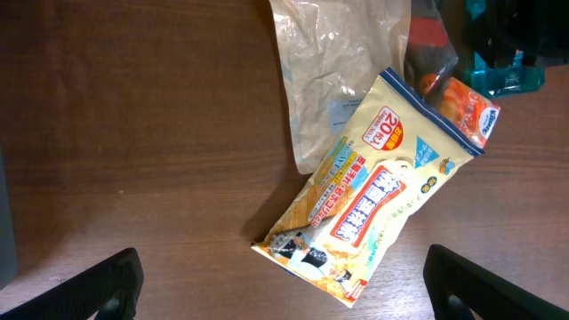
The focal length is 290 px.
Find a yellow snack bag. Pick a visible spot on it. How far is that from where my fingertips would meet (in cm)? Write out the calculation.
Where the fingertips would meet: pixel (282, 262), depth ≈ 9.5 cm
Yellow snack bag: pixel (400, 151), depth ≈ 27.4 cm
Ahead = object depth − fingertip depth = 27.4 − 9.5 = 17.9 cm
Right of the fingertips ≈ 11.1 cm
Down from the fingertips ≈ -4.2 cm
Distance = √(ahead² + right² + down²) = √(17.9² + 11.1² + (-4.2)²) = 21.5 cm
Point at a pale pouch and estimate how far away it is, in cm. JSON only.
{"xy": [340, 36], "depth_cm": 28.6}
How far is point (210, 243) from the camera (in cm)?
30.5
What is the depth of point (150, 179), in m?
0.290
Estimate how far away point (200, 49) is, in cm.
28.9
